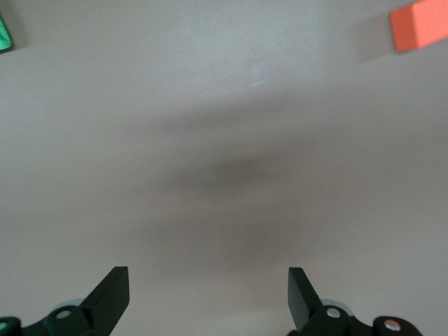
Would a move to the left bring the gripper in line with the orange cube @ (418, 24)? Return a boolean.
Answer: false
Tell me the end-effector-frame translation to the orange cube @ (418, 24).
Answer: right by 23.1 cm, up by 21.7 cm, forward by 16.5 cm
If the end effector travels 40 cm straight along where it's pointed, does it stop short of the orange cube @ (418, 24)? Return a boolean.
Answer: false
